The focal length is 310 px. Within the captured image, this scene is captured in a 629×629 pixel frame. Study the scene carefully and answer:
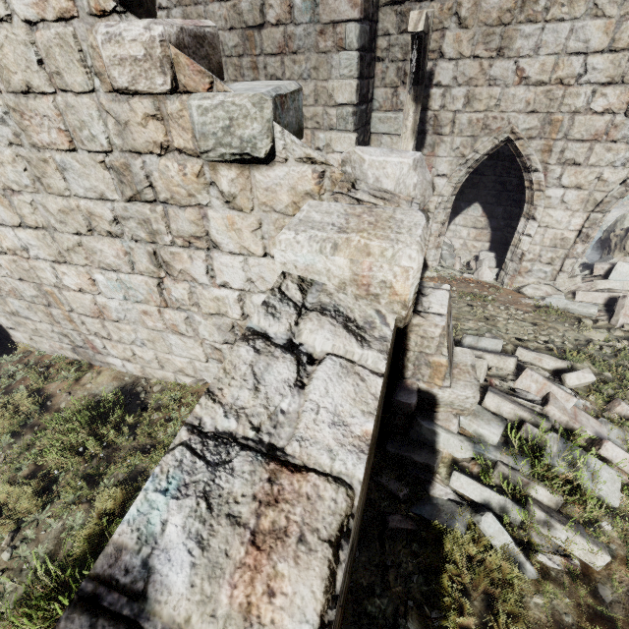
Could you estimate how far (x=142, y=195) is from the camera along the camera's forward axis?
3258 mm

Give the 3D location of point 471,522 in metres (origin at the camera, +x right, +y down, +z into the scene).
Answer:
(1.62, 2.15, 3.25)

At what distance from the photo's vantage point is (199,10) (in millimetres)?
6336

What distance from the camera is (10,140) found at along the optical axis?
131 inches

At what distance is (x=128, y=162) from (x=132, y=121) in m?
0.40

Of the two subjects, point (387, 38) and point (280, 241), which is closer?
point (280, 241)

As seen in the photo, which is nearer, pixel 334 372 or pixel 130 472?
pixel 334 372

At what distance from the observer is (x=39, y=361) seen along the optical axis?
242 inches

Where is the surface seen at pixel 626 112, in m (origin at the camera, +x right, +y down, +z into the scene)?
(5.22, -3.38, 5.27)

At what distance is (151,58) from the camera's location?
2408mm

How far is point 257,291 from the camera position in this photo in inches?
142

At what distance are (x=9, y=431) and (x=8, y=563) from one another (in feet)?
7.08

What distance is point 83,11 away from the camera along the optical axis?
2.41 metres

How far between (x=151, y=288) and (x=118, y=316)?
3.53ft

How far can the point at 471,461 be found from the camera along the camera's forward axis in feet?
12.0

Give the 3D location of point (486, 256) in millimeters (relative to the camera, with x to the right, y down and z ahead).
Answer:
(4993, -1702, 9156)

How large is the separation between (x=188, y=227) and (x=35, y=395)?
476 cm

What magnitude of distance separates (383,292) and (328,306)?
29cm

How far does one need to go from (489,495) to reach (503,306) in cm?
446

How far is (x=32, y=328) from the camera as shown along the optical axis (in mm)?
5898

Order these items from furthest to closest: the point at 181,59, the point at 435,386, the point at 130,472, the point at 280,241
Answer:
1. the point at 130,472
2. the point at 435,386
3. the point at 181,59
4. the point at 280,241

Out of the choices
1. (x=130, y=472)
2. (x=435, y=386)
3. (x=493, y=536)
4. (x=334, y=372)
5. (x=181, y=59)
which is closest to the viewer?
(x=334, y=372)

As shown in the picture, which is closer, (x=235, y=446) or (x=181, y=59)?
(x=235, y=446)
